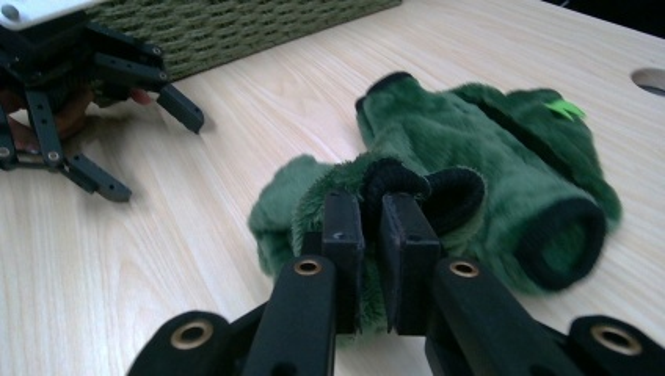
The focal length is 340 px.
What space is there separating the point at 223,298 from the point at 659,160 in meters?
0.314

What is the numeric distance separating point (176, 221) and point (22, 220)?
115mm

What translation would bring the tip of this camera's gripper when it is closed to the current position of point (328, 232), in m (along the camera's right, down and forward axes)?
(-0.010, 0.004, -0.035)

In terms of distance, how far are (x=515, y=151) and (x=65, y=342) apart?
28.4 centimetres

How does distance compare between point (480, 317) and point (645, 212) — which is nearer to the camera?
point (480, 317)

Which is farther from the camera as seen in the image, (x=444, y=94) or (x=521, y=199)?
(x=444, y=94)

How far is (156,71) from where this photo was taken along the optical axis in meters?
0.268

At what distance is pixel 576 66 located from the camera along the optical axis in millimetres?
330

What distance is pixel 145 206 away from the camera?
24.4 cm

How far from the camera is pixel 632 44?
0.352 m

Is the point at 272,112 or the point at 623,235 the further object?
the point at 272,112

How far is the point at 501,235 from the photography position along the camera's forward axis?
0.166 m

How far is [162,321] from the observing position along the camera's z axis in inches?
7.39

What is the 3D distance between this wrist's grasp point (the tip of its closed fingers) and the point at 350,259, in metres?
0.039

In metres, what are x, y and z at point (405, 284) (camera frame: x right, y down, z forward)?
(0.016, 0.021, 0.075)

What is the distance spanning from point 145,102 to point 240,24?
12.7 cm

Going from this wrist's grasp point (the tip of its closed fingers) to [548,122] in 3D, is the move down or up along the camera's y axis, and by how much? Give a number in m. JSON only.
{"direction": "up", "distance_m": 0.049}

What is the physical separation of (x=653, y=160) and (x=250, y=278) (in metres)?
0.294

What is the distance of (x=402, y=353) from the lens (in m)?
0.171

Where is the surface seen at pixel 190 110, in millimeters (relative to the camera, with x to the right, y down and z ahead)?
(-114, -62, 274)

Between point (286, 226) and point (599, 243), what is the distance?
0.156 m

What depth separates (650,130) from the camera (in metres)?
0.266

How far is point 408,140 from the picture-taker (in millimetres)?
219

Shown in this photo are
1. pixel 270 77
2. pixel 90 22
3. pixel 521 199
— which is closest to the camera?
pixel 521 199

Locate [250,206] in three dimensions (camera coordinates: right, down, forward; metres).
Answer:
(-0.057, 0.013, 0.238)

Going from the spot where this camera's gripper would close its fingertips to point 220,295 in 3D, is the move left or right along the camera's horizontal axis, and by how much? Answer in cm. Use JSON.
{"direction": "left", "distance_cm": 7.3}

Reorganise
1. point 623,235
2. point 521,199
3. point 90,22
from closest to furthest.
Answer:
point 521,199 → point 623,235 → point 90,22
